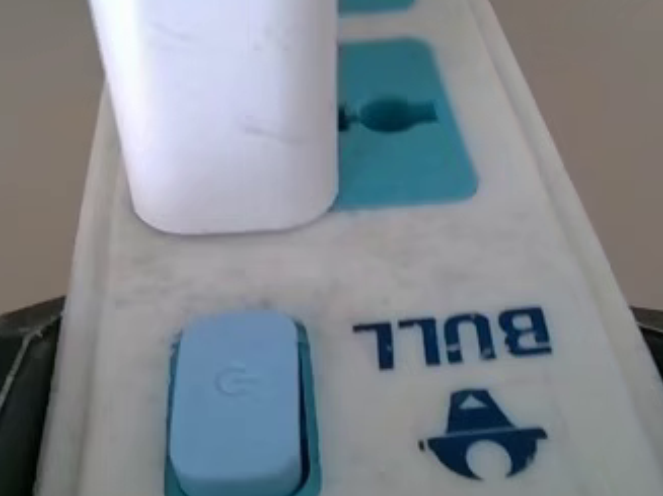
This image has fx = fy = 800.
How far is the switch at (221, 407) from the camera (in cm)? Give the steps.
Real size: about 1.1 cm
Opposite edges: (171, 407), (301, 407)
Size in the image = 301 - 171 = 130 px
Depth = focal length * real size / size in the image = 800 * 1.1 / 130 = 6.8 cm
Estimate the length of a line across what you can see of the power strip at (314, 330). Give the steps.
Real size: about 6.2 cm
Opposite edges: (44, 453), (581, 210)
Size in the image = sqrt((581 - 44)^2 + (453 - 210)^2) = 589 px
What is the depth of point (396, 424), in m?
0.072
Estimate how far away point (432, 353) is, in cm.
7.6
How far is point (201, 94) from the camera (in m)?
0.076
